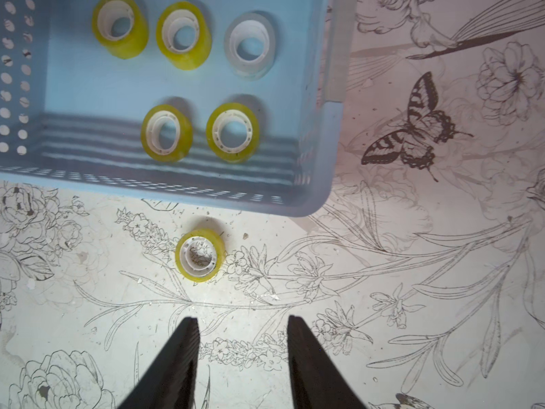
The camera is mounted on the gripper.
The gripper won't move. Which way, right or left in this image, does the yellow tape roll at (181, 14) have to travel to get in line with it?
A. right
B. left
A
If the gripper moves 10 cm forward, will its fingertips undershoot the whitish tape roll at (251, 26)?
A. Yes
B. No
A
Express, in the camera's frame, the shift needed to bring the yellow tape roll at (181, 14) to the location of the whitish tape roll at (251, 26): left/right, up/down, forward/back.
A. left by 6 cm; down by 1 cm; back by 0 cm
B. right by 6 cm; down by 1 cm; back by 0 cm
B
